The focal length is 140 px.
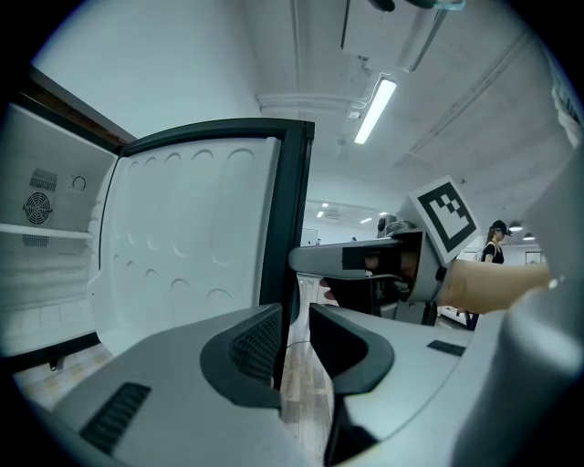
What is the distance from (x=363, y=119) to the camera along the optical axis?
152.6cm

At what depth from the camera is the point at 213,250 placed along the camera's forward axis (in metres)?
0.128

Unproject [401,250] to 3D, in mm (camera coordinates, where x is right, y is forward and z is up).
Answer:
(90, 98, -13)

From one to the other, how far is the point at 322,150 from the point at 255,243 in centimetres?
302.6

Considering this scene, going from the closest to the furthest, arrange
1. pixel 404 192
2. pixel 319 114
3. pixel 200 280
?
pixel 200 280, pixel 319 114, pixel 404 192

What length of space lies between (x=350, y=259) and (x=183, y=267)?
0.171 m

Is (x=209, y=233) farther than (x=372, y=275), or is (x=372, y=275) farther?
(x=209, y=233)

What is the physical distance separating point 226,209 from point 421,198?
0.177 meters

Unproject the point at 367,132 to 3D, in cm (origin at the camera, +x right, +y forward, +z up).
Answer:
(111.4, 167.2, 156.6)

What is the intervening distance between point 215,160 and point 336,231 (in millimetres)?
5006

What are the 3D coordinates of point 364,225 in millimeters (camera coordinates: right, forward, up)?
(2579, 4732, 345)

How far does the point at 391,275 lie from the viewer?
101 mm

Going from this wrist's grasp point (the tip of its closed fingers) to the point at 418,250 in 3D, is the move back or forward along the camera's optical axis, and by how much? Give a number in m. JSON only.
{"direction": "back", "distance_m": 0.022}

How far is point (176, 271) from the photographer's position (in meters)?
0.128

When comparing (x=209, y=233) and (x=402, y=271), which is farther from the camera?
(x=209, y=233)

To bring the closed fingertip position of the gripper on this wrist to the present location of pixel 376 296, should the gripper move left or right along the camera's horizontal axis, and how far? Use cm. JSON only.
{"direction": "right", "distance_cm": 7.9}

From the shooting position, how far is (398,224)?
11.1cm

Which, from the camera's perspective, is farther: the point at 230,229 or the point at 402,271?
the point at 230,229

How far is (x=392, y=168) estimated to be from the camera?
270.7 centimetres

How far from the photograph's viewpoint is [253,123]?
12.6 centimetres

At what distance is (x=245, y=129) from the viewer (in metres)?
0.126

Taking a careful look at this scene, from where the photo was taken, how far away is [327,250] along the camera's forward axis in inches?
4.58

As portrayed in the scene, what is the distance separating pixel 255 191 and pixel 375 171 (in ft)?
11.623

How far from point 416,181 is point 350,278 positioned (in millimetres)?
4254

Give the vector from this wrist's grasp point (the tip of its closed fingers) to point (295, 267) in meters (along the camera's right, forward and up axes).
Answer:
(-0.007, 0.019, 0.022)

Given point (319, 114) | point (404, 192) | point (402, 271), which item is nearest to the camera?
point (402, 271)

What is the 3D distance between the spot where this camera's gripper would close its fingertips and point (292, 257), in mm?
39
